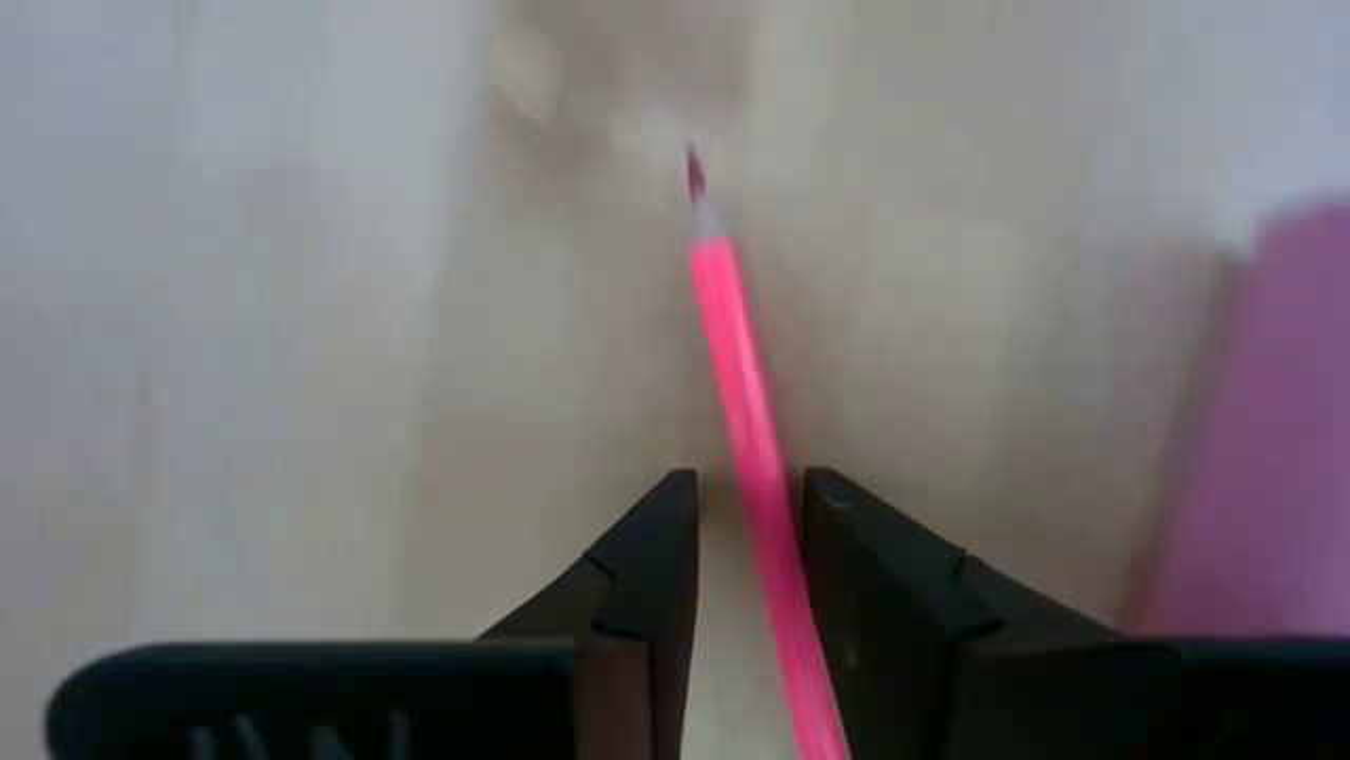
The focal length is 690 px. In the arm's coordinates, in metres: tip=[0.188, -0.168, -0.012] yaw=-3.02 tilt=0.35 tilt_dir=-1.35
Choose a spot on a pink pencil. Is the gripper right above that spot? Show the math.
Pink pencil: at (741, 412)
Spot straight below the gripper: (744, 506)
Gap right in the picture ≈ 0.000 m
Gap up in the picture ≈ 0.015 m
Picture right, in the arm's axes = (cos(yaw), sin(yaw)) = (cos(-3.02), sin(-3.02)) = (-0.993, -0.121)
Picture up, in the arm's axes = (-sin(yaw), cos(yaw)) = (0.121, -0.993)
Move = gap right × picture right + gap up × picture up = 0.000 × (-0.993, -0.121) + 0.015 × (0.121, -0.993) = (0.002, -0.015) m
New position = tip + move = (0.188, -0.168) + (0.002, -0.015) = (0.190, -0.183) m
Distance to move = √(0.002² + (-0.015)²) = 0.015 m
Lined up (within 0.02 m)? 0.015 < 0.02, so yes
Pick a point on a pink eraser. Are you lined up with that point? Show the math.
Pink eraser: at (1266, 423)
Spot straight below the gripper: (744, 506)
Gap right in the picture ≈ 0.079 m
Gap up in the picture ≈ 0.013 m
Picture right, in the arm's axes = (cos(yaw), sin(yaw)) = (cos(-3.02), sin(-3.02)) = (-0.993, -0.121)
Picture up, in the arm's axes = (-sin(yaw), cos(yaw)) = (0.121, -0.993)
Move = gap right × picture right + gap up × picture up = 0.079 × (-0.993, -0.121) + 0.013 × (0.121, -0.993) = (-0.077, -0.022) m
New position = tip + move = (0.188, -0.168) + (-0.077, -0.022) = (0.111, -0.190) m
Distance to move = √((-0.077)² + (-0.022)²) = 0.080 m
Lined up (within 0.02 m)? 0.080 ≥ 0.02, so no
